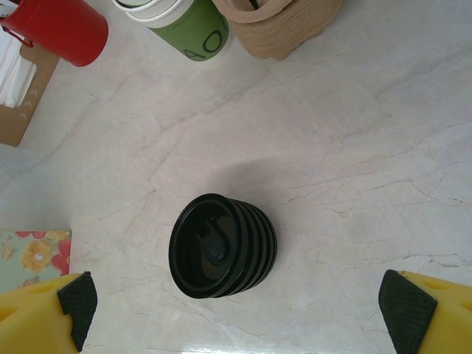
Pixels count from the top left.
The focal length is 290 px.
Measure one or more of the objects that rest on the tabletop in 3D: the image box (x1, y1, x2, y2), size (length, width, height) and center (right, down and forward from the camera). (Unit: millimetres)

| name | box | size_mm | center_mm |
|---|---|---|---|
| black cup lid | [169, 194, 242, 298] | [84, 77, 81] | [-18, 63, 280] |

